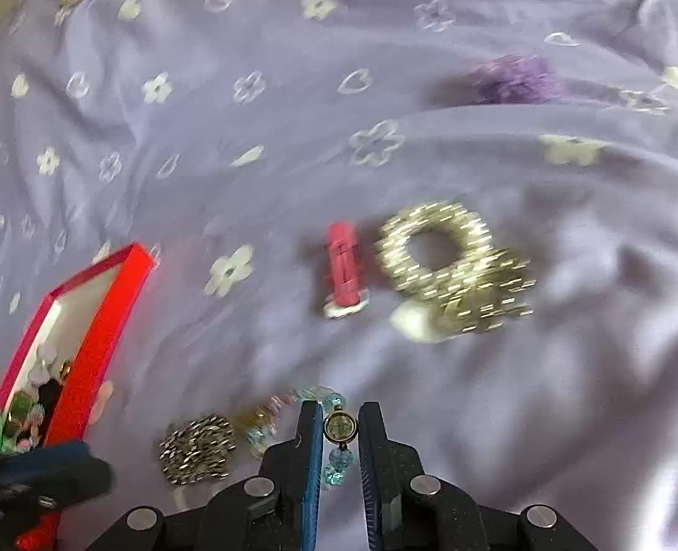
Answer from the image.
How far into the scene is the spot at pixel (409, 539), counting from the camera (cm)? Format: JSON
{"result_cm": 6.3}
Which object, the spot at pixel (221, 426) or the spot at pixel (45, 413), has more distance to the camera? Format: JSON
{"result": "spot at pixel (45, 413)"}
Work out whether the spot at pixel (497, 281) or the spot at pixel (371, 293) is the more distant one. Format: JSON
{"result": "spot at pixel (371, 293)"}
